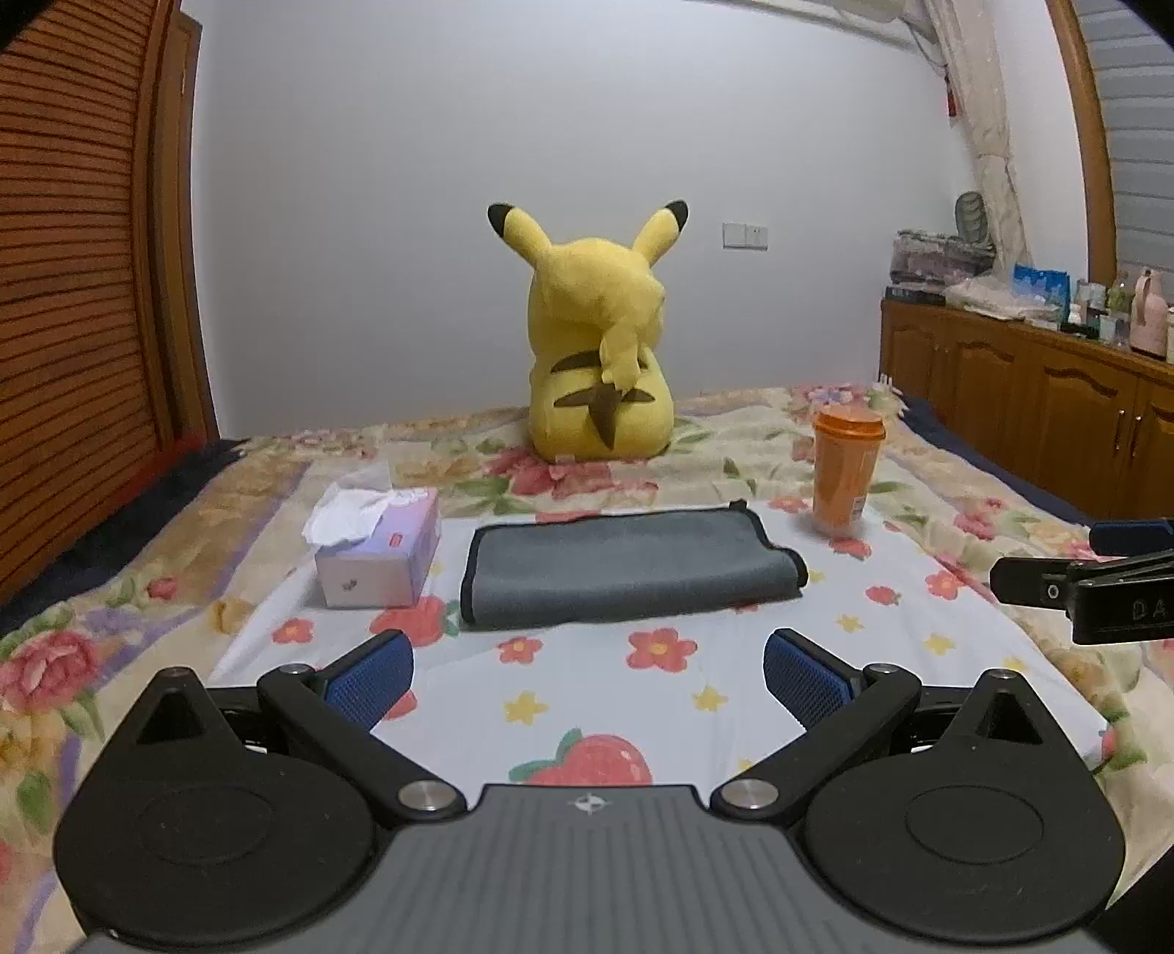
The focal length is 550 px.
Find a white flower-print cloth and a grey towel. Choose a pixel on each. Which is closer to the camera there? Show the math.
White flower-print cloth: at (602, 690), depth ≈ 37.2 cm
Grey towel: at (630, 565), depth ≈ 51.0 cm
Comparison: 37.2 < 51.0
Closer: white flower-print cloth
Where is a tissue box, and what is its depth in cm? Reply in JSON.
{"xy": [378, 547], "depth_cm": 45.6}
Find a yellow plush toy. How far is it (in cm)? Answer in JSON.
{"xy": [599, 352], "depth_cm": 82.1}
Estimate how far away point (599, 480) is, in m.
0.793
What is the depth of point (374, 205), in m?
1.515
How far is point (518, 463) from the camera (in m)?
0.898
